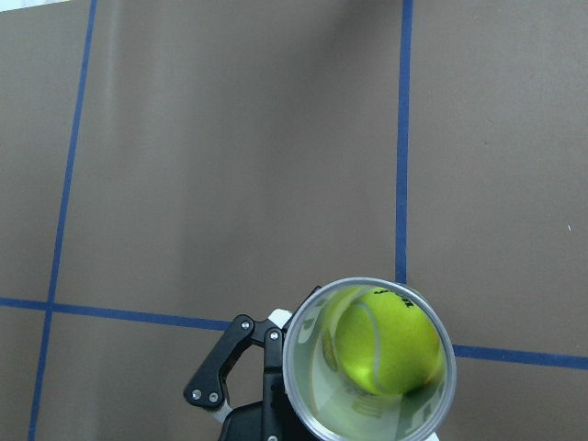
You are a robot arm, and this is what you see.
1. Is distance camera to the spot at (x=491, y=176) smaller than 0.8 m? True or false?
True
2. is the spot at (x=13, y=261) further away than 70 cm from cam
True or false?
False
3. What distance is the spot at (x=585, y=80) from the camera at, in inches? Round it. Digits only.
15
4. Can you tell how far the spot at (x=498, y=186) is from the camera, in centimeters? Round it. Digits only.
38
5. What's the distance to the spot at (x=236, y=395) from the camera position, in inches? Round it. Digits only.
16
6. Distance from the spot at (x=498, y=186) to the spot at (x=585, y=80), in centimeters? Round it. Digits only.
12
